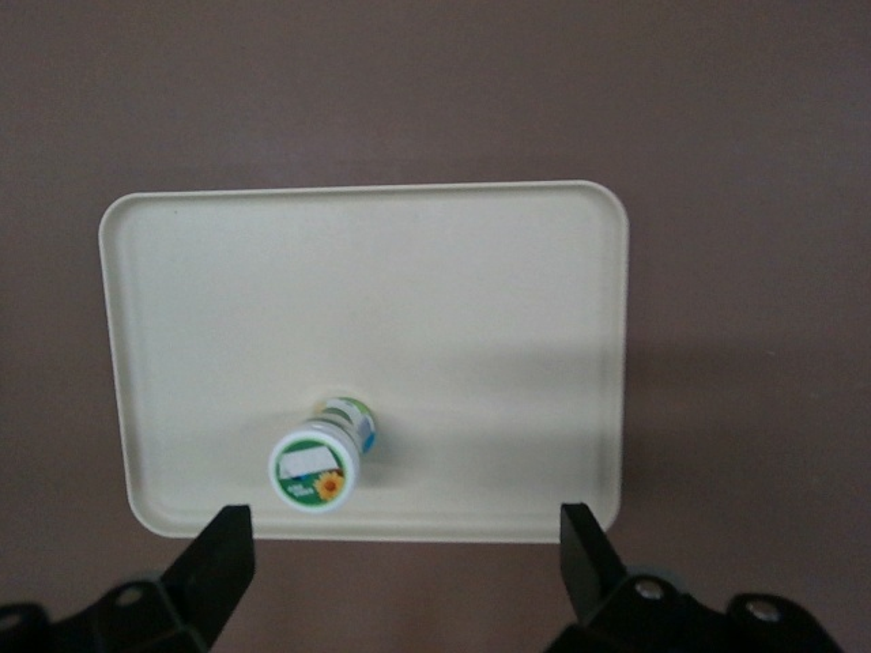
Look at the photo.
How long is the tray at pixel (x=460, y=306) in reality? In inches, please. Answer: 15.2in.
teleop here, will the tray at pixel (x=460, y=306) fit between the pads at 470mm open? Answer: Yes.
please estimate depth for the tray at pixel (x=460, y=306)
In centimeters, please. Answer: 38.5cm.
